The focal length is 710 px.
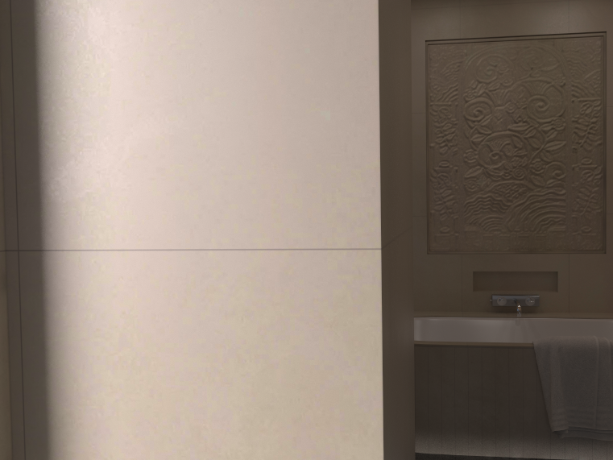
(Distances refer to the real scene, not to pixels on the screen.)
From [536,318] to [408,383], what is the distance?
119 inches

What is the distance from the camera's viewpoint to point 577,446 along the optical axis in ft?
10.8

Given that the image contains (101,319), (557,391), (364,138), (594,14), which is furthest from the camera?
(594,14)

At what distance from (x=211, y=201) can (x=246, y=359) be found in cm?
20

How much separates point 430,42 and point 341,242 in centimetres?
383

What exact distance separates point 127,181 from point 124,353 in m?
0.21

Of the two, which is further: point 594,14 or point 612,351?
point 594,14

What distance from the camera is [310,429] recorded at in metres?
0.86

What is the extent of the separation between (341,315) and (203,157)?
0.25m

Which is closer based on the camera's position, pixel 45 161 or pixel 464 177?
pixel 45 161

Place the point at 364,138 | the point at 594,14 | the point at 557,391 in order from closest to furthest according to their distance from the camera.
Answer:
the point at 364,138, the point at 557,391, the point at 594,14

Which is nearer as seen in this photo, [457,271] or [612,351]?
[612,351]

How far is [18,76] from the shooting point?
91 centimetres

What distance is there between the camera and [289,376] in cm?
86

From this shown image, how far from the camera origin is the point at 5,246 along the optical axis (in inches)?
36.3

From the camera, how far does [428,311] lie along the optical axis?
14.6 ft

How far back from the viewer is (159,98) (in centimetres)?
88

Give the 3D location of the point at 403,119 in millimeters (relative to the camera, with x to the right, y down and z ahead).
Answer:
(174, -198, 1277)

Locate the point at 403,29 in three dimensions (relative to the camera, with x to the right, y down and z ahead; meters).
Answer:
(0.18, -0.37, 1.32)

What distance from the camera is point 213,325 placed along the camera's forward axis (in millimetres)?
874

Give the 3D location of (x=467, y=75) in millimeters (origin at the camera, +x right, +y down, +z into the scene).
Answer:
(996, -956, 4386)

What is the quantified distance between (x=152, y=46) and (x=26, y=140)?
203 mm

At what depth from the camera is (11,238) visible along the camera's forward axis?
36.3 inches
